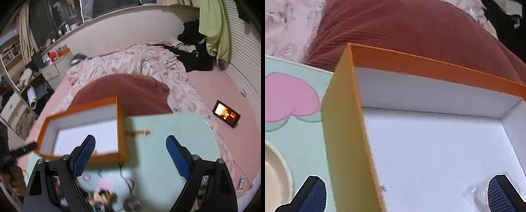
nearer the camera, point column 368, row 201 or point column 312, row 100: point column 368, row 201
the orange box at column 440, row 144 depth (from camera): 235 mm
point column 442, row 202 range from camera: 198 mm
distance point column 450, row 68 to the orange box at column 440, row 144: 74 mm
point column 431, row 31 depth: 278 mm
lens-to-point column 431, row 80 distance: 215 mm
